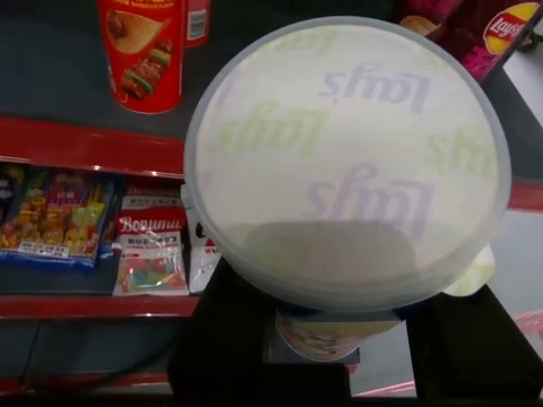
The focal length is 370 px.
- Measure how much further back point 126,191 is relative to point 361,185.
- About 71.4 centimeters
- How far is point 165,329 from me, looking through this camera?
- About 103.5 centimeters
- What distance is there between point 244,20 and point 16,180?
- About 53.7 centimeters
